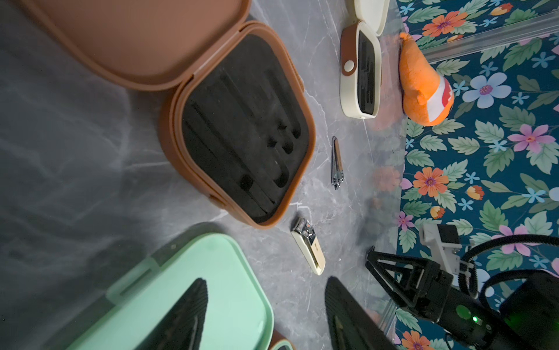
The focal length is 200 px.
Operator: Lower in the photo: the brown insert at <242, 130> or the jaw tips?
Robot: the jaw tips
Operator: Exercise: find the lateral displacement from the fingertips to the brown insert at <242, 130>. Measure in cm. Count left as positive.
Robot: 1.8
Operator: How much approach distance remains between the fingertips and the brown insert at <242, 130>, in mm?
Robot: 61
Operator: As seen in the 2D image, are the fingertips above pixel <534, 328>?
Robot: yes
